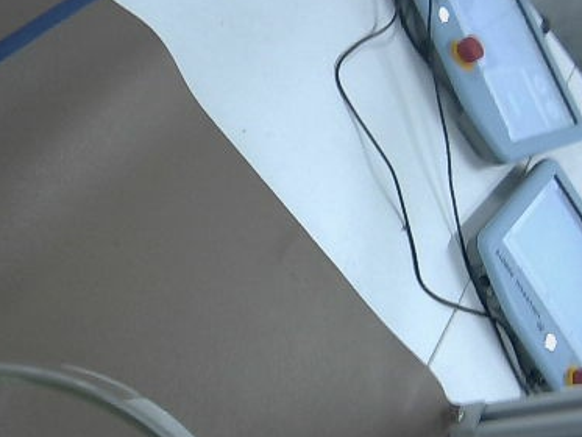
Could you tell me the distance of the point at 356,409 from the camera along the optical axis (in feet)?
1.506

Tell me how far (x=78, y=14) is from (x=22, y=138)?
9.6 centimetres

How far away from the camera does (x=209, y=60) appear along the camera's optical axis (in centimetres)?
64.6

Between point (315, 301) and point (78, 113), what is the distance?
0.622 ft

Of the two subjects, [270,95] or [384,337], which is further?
[270,95]

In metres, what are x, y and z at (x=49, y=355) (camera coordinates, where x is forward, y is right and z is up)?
(0.342, -0.117, -0.067)

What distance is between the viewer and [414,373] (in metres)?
0.504

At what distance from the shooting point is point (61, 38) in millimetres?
411

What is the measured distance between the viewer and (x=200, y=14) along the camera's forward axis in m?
0.659

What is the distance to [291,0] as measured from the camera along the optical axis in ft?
2.458

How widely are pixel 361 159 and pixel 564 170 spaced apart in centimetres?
32.5

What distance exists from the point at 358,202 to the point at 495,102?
0.272 metres

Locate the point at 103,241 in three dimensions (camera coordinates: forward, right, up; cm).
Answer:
(38.5, -10.1, -1.2)

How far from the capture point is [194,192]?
43.6 cm

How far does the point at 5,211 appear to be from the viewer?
354 millimetres

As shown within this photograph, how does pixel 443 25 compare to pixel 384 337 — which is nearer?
pixel 384 337

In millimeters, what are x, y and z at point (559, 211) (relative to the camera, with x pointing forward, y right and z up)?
(900, 316, 8)

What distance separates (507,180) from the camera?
89.5 centimetres

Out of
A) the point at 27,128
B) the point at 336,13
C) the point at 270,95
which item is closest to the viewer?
the point at 27,128

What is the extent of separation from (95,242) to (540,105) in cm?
72.6

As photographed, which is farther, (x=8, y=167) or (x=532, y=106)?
(x=532, y=106)

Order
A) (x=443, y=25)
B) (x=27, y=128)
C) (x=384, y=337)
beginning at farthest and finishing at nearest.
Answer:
(x=443, y=25), (x=384, y=337), (x=27, y=128)

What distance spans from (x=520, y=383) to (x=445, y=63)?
0.359 metres
